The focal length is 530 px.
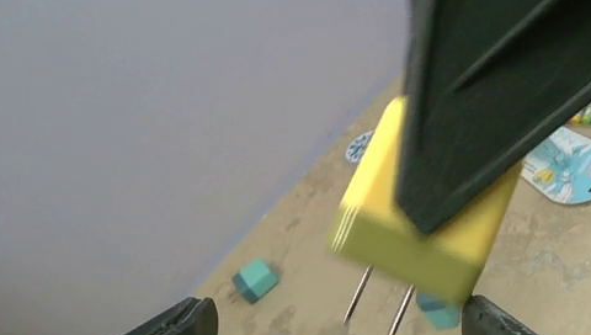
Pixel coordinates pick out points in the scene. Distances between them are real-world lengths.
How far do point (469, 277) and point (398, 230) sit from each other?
2.2 cm

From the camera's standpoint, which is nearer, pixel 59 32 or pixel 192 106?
pixel 59 32

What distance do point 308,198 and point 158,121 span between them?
0.223 m

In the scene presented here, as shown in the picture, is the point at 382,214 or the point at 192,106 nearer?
the point at 382,214

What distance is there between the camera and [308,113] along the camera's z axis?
82.3 cm

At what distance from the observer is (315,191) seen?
764 millimetres

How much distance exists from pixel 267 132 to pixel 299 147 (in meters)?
0.060

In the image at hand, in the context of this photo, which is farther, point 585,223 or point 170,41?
point 170,41

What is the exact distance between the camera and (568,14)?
0.395 ft

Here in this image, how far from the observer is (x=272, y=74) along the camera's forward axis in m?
0.779

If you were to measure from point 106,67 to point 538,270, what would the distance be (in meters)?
0.523

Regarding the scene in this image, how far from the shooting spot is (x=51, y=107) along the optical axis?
2.058 feet

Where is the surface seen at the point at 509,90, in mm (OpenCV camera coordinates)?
(50, -18, 122)

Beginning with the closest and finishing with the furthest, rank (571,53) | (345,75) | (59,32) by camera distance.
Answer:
(571,53) < (59,32) < (345,75)

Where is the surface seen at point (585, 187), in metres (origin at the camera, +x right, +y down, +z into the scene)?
(0.290, 0.019, 0.497)

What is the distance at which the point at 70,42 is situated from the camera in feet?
2.067

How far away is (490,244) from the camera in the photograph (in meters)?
0.128

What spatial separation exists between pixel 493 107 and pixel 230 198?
66.1cm

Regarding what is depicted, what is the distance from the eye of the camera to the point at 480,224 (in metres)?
0.127

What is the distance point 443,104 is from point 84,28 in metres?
0.592

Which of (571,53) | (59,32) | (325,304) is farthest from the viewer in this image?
(59,32)

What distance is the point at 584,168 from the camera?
1.679ft

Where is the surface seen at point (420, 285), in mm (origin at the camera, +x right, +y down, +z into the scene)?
(32, 30, 129)
